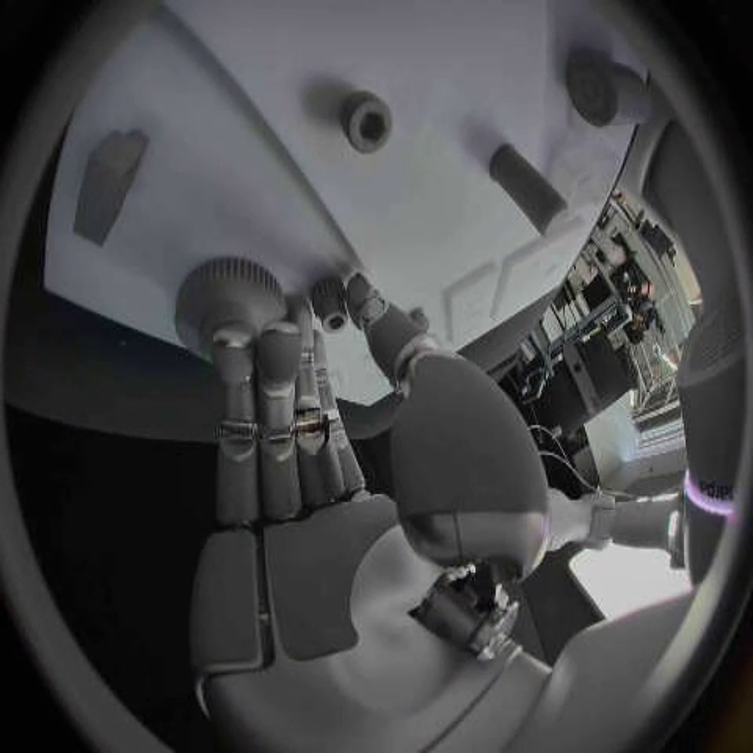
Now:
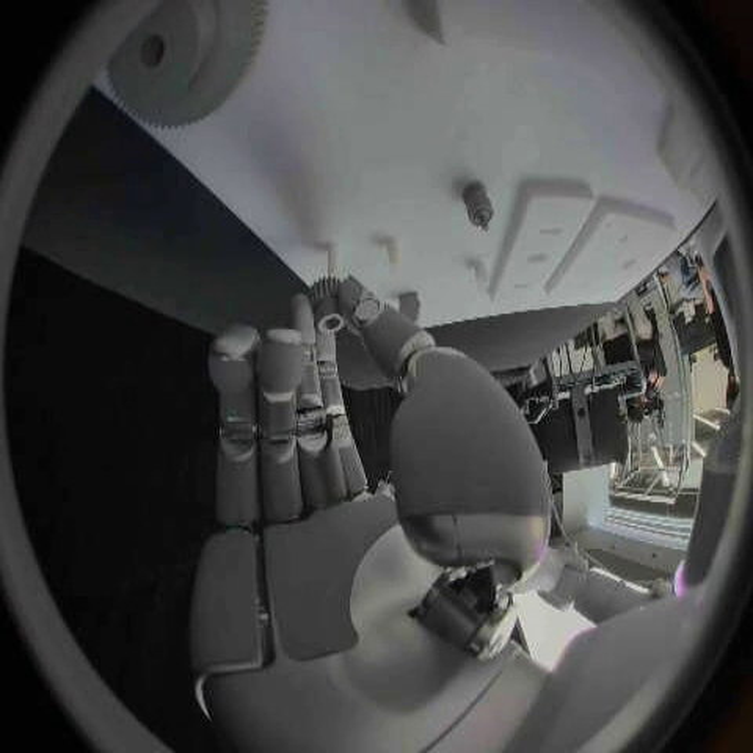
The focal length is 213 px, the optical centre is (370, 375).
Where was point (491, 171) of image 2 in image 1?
[423, 298]
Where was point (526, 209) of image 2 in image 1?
[451, 304]
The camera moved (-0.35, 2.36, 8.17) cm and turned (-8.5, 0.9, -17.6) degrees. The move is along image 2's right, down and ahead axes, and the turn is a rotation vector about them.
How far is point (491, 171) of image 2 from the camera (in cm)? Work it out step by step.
Same point in image 1: (423, 298)
Lens distortion: too large to triangulate
Depth by eye ≈ 7.9 cm
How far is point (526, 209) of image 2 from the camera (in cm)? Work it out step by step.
Same point in image 1: (451, 304)
Lens distortion: too large to triangulate
Depth by eye ≈ 8.7 cm
